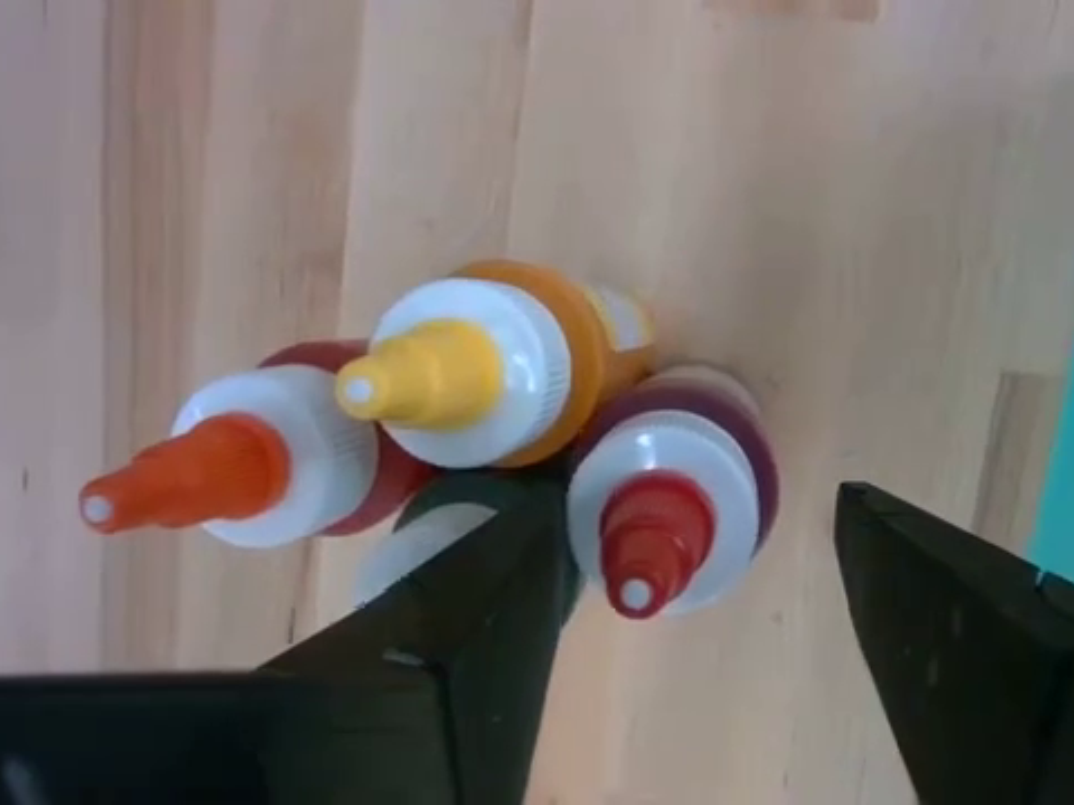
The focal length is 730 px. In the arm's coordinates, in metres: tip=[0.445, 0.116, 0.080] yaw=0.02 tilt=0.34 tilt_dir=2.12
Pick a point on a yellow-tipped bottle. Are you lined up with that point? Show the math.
Yellow-tipped bottle: pixel (497, 367)
Going straight down, the gripper lands at: (718, 521)
Error right in the image: about -0.029 m
Error up in the image: about 0.023 m
Image right, in the arm's axes = (cos(yaw), sin(yaw)) = (cos(0.02), sin(0.02)) = (1.000, 0.020)
Image up, in the arm's axes = (-sin(yaw), cos(yaw)) = (-0.020, 1.000)
Move = error right * image right + error up * image up = -0.029 * (1.000, 0.020) + 0.023 * (-0.020, 1.000) = (-0.029, 0.022) m
Target = tip + move = (0.445, 0.116) + (-0.029, 0.022) = (0.416, 0.138) m
Length of the move = sqrt((-0.029)^2 + 0.022^2) = 0.036 m
Lined up (within 0.02 m)? 0.036 >= 0.02, so no
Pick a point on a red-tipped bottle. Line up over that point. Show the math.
Red-tipped bottle: pixel (663, 504)
Going straight down, the gripper lands at: (718, 521)
Error right in the image: about -0.006 m
Error up in the image: about 0.006 m
Image right, in the arm's axes = (cos(yaw), sin(yaw)) = (cos(0.02), sin(0.02)) = (1.000, 0.020)
Image up, in the arm's axes = (-sin(yaw), cos(yaw)) = (-0.020, 1.000)
Move = error right * image right + error up * image up = -0.006 * (1.000, 0.020) + 0.006 * (-0.020, 1.000) = (-0.006, 0.006) m
Target = tip + move = (0.445, 0.116) + (-0.006, 0.006) = (0.439, 0.122) m
Length of the move = sqrt((-0.006)^2 + 0.006^2) = 0.008 m
Lined up before moving (within 0.02 m)? 0.008 < 0.02, so yes
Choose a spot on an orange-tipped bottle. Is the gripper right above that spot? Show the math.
Orange-tipped bottle: pixel (251, 475)
Going straight down, the gripper lands at: (718, 521)
Error right in the image: about -0.063 m
Error up in the image: about 0.008 m
Image right, in the arm's axes = (cos(yaw), sin(yaw)) = (cos(0.02), sin(0.02)) = (1.000, 0.020)
Image up, in the arm's axes = (-sin(yaw), cos(yaw)) = (-0.020, 1.000)
Move = error right * image right + error up * image up = -0.063 * (1.000, 0.020) + 0.008 * (-0.020, 1.000) = (-0.063, 0.007) m
Target = tip + move = (0.445, 0.116) + (-0.063, 0.007) = (0.382, 0.123) m
Length of the move = sqrt((-0.063)^2 + 0.007^2) = 0.063 m
Lined up (within 0.02 m)? 0.063 >= 0.02, so no
